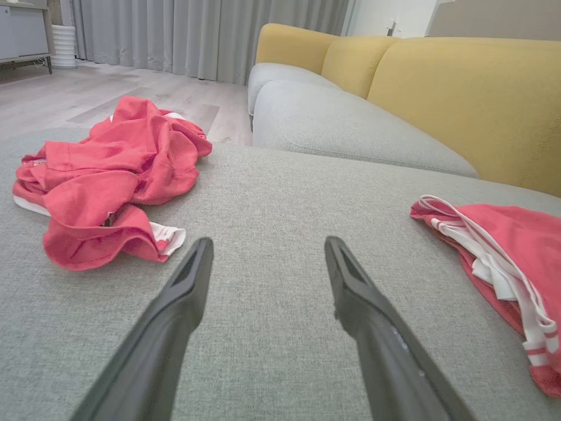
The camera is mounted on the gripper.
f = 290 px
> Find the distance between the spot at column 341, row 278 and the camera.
86 mm
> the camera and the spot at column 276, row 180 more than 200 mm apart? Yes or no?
Yes
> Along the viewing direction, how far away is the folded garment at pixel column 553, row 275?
229 mm
